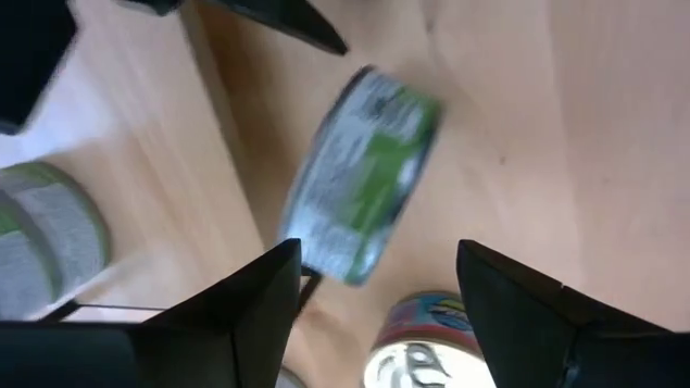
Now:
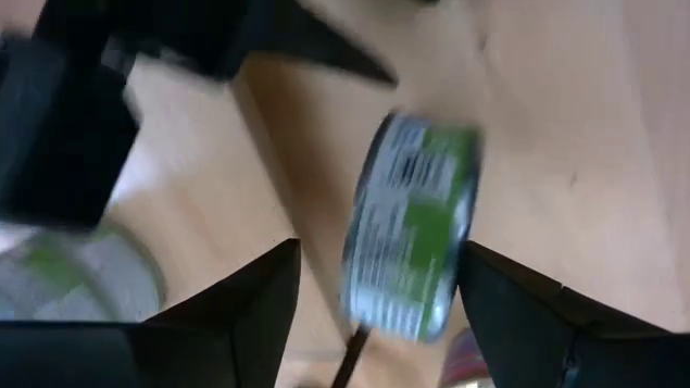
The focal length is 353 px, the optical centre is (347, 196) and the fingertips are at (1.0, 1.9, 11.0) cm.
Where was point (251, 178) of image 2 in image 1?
[203, 129]
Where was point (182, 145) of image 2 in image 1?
[136, 92]
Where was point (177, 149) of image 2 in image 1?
[132, 96]
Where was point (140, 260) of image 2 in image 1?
[86, 211]
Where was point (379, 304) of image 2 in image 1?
[319, 230]
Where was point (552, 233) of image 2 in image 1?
[483, 206]
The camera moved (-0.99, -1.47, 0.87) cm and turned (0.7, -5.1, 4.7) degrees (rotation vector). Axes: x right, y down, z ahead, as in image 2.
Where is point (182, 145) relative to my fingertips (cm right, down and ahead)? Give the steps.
In image 1: (136, 92)
Lens distortion: small
With the camera's turn undone = (136, 92) rotated by (-0.7, 5.1, -4.7) degrees = (170, 117)
Parallax in y = 117 − 145 = -28 px
Pixels from centre = 117 − 196 = -79 px
Depth = (focal length × move down − pixels from centre × move ahead) / parallax = (353 × (-1.47) − (-79) × 0.87) / (-28) = (-518.91 − (-68.73)) / (-28) = -450.18 / (-28) = 16.1 cm
Right of the camera = (x − centre x) × depth / focal length = (182 − 347) × 16.1 / 353 = -7.5 cm
Down from the camera = (y − centre y) × depth / focal length = (145 − 196) × 16.1 / 353 = -2.3 cm
Offset = (right, down, depth) − fingertips = (-7.5, -2.3, 16.1) − (1.0, 1.9, 11.0) = (-8.5, -4.2, 5.1) cm
Is that point where the fingertips would close? no
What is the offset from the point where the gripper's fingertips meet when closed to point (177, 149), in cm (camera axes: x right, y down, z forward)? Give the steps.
In image 1: (132, 96)
Lens distortion: small
With the camera's turn undone = (132, 96) rotated by (-0.7, 5.1, -4.7) degrees = (167, 121)
Parallax in y = 121 − 149 = -28 px
Pixels from centre = 121 − 196 = -75 px
Depth = (focal length × move down − pixels from centre × move ahead) / parallax = (353 × (-1.47) − (-75) × 0.87) / (-28) = (-518.91 − (-65.25)) / (-28) = -453.66 / (-28) = 16.2 cm
Right of the camera = (x − centre x) × depth / focal length = (177 − 347) × 16.2 / 353 = -7.8 cm
Down from the camera = (y − centre y) × depth / focal length = (149 − 196) × 16.2 / 353 = -2.2 cm
Offset = (right, down, depth) − fingertips = (-7.8, -2.2, 16.2) − (1.0, 1.9, 11.0) = (-8.8, -4.1, 5.2) cm
Is that point where the fingertips would close? no
